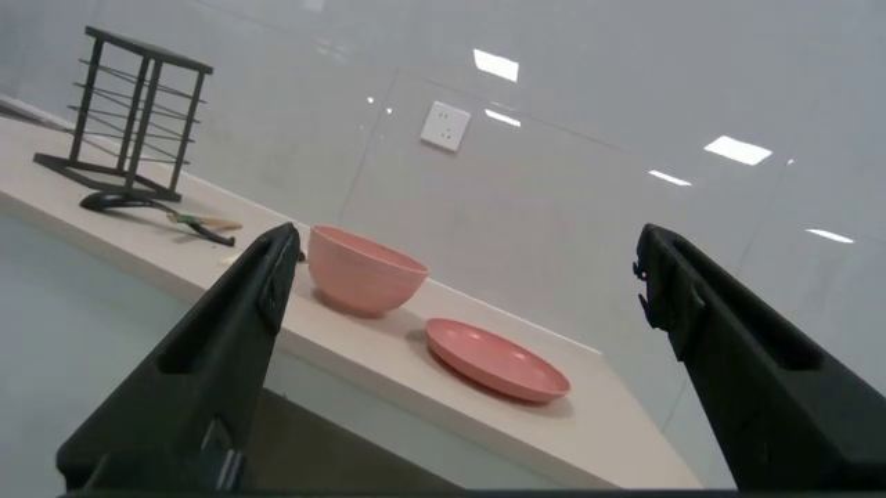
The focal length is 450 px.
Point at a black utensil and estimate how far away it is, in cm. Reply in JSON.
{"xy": [100, 201], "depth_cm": 51.4}
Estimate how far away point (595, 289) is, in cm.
90.6
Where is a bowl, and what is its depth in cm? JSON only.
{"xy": [367, 277], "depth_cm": 47.1}
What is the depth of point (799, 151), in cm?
81.9
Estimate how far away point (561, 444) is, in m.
0.372
